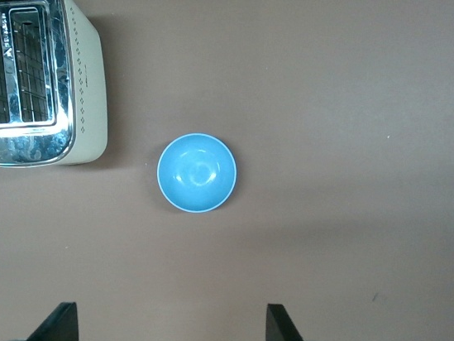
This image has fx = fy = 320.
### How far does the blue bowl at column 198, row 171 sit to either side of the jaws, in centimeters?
2.1 centimeters to the right

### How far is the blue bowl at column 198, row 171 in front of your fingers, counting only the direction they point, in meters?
0.428 meters

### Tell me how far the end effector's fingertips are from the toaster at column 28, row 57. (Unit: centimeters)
44.6 centimeters

